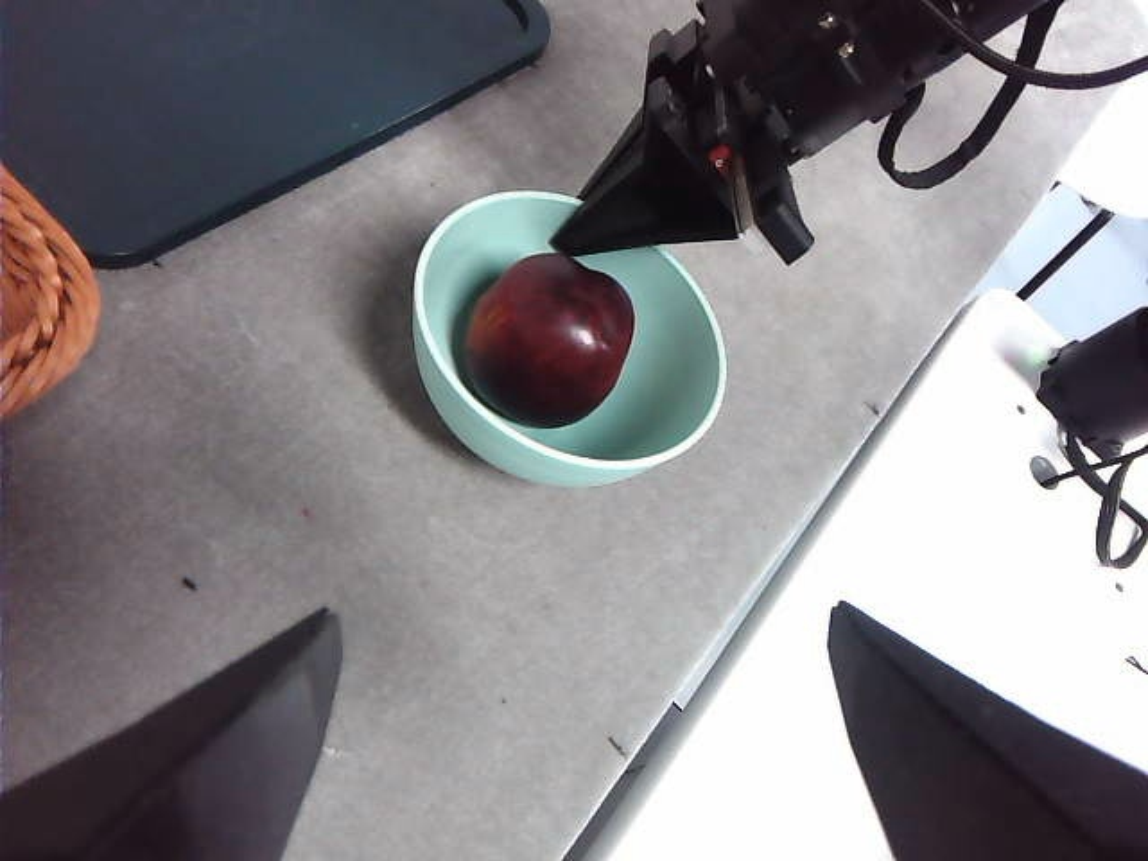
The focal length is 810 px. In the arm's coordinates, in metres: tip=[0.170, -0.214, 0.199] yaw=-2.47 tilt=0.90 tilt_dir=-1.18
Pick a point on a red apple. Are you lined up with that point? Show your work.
Red apple: at (551, 327)
Spot straight below the gripper: (413, 765)
Offset right in the picture ≈ 0.024 m
Offset up in the picture ≈ 0.137 m
Picture right, in the arm's axes = (cos(yaw), sin(yaw)) = (cos(-2.47), sin(-2.47)) = (-0.783, -0.622)
Picture up, in the arm's axes = (-sin(yaw), cos(yaw)) = (0.622, -0.783)
Move = offset right · picture right + offset up · picture up = 0.024 · (-0.783, -0.622) + 0.137 · (0.622, -0.783) = (0.066, -0.122) m
Goal = tip + move = (0.170, -0.214) + (0.066, -0.122) = (0.236, -0.336) m
Distance to move = √(0.066² + (-0.122)²) = 0.139 m
Lined up (within 0.02 m)? 0.139 ≥ 0.02, so no
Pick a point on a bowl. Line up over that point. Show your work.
Bowl: at (664, 402)
Spot straight below the gripper: (413, 765)
Offset right in the picture ≈ 0.081 m
Offset up in the picture ≈ 0.132 m
Picture right, in the arm's axes = (cos(yaw), sin(yaw)) = (cos(-2.47), sin(-2.47)) = (-0.783, -0.622)
Picture up, in the arm's axes = (-sin(yaw), cos(yaw)) = (0.622, -0.783)
Move = offset right · picture right + offset up · picture up = 0.081 · (-0.783, -0.622) + 0.132 · (0.622, -0.783) = (0.019, -0.154) m
Goal = tip + move = (0.170, -0.214) + (0.019, -0.154) = (0.189, -0.368) m
Distance to move = √(0.019² + (-0.154)²) = 0.155 m
Already lined up (within 0.02 m)? 0.155 ≥ 0.02, so no
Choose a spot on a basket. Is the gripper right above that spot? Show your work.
Basket: at (49, 295)
Spot straight below the gripper: (413, 765)
Offset right in the picture ≈ -0.121 m
Offset up in the picture ≈ 0.109 m
Picture right, in the arm's axes = (cos(yaw), sin(yaw)) = (cos(-2.47), sin(-2.47)) = (-0.783, -0.622)
Picture up, in the arm's axes = (-sin(yaw), cos(yaw)) = (0.622, -0.783)
Move = offset right · picture right + offset up · picture up = -0.121 · (-0.783, -0.622) + 0.109 · (0.622, -0.783) = (0.163, -0.010) m
Goal = tip + move = (0.170, -0.214) + (0.163, -0.010) = (0.333, -0.224) m
Distance to move = √(0.163² + (-0.010)²) = 0.163 m
Lined up (within 0.02 m)? 0.163 ≥ 0.02, so no
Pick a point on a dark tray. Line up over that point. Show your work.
Dark tray: at (156, 117)
Spot straight below the gripper: (413, 765)
Offset right in the picture ≈ -0.126 m
Offset up in the picture ≈ 0.230 m
Picture right, in the arm's axes = (cos(yaw), sin(yaw)) = (cos(-2.47), sin(-2.47)) = (-0.783, -0.622)
Picture up, in the arm's axes = (-sin(yaw), cos(yaw)) = (0.622, -0.783)
Move = offset right · picture right + offset up · picture up = -0.126 · (-0.783, -0.622) + 0.230 · (0.622, -0.783) = (0.242, -0.102) m
Goal = tip + move = (0.170, -0.214) + (0.242, -0.102) = (0.412, -0.316) m
Distance to move = √(0.242² + (-0.102)²) = 0.263 m
Already lined up (within 0.02 m)? 0.263 ≥ 0.02, so no
